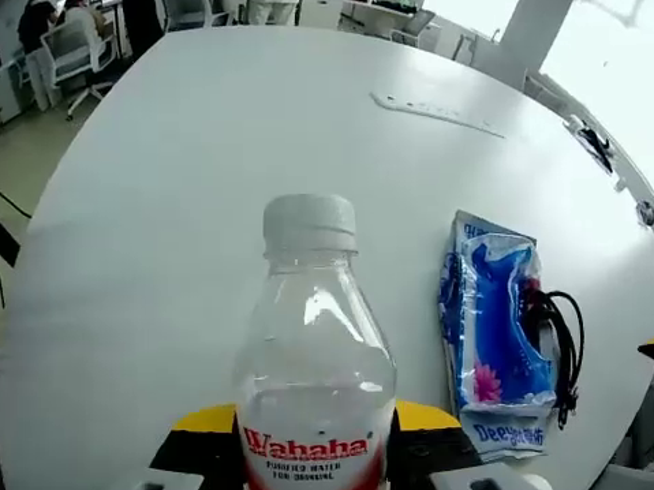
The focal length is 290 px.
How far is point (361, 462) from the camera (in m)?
0.071
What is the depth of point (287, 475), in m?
0.069
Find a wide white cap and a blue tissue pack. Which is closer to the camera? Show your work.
Wide white cap: at (303, 223), depth ≈ 8.5 cm
Blue tissue pack: at (501, 380), depth ≈ 15.9 cm
Depths: 8.5 < 15.9
Closer: wide white cap
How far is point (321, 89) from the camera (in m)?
0.371
